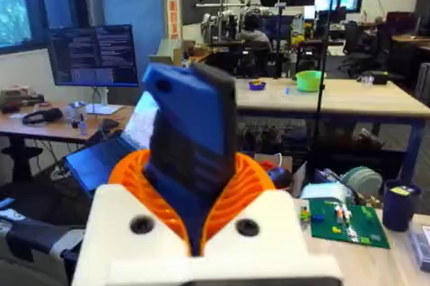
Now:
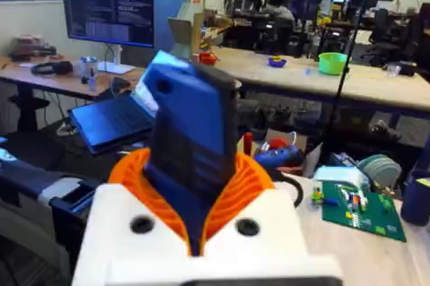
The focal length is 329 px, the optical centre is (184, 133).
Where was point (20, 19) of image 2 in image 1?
[6, 72]
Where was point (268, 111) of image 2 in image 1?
[256, 132]
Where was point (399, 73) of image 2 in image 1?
[373, 83]
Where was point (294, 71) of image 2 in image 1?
[275, 92]
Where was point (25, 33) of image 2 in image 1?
[13, 85]
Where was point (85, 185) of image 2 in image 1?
hidden
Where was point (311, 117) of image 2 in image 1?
[298, 133]
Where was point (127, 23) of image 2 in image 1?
[110, 66]
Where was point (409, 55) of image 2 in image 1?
[382, 62]
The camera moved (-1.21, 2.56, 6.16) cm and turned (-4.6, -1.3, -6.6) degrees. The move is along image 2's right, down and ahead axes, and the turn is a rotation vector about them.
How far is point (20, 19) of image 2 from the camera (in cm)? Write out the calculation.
Match in image 1: (6, 72)
Lens distortion: small
With the camera's turn undone = (6, 72) rotated by (4.6, 1.3, 6.6) degrees = (22, 25)
Disparity in y = 25 − 19 = 6 px, too small to triangulate
Depth by eye ≈ 240.0 cm
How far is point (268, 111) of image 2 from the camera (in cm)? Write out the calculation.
Match in image 1: (256, 132)
Lens distortion: small
With the camera's turn undone = (256, 132) rotated by (4.6, 1.3, 6.6) degrees = (265, 114)
Disparity in x = 265 − 268 = -3 px, too small to triangulate
Depth by eye ≈ 290.3 cm
